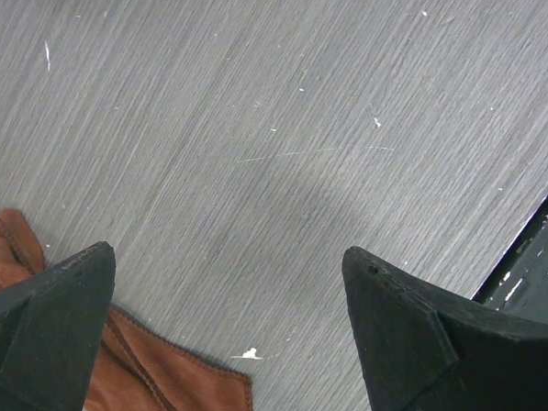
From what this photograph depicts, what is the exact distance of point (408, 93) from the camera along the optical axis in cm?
27.9

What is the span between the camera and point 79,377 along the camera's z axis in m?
0.110

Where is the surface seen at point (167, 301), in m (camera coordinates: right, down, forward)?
(-0.083, 0.074, 0.302)

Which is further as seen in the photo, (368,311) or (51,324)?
(368,311)

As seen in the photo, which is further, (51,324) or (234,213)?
(234,213)

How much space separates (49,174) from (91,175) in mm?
40

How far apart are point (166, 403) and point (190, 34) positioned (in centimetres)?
27.9

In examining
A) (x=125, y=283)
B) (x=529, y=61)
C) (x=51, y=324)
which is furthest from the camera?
(x=125, y=283)

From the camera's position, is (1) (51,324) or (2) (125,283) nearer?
(1) (51,324)

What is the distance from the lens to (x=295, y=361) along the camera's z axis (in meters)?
0.291

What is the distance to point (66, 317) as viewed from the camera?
0.102 metres

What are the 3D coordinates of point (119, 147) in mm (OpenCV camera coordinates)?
(-123, -47, 305)

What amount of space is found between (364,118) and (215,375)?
0.704ft

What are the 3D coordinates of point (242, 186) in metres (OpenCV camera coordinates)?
(-0.024, -0.014, 0.293)

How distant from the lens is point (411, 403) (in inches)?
3.63

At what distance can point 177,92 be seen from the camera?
11.76 inches

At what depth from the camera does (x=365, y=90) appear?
282 mm

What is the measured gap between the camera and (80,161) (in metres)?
0.309

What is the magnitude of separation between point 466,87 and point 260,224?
0.166 m

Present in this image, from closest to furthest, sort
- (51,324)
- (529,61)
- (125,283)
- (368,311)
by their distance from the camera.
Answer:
(51,324) < (368,311) < (529,61) < (125,283)

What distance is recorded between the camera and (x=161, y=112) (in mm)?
300

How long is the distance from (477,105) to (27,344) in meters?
0.285

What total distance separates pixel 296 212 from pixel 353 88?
0.095 m
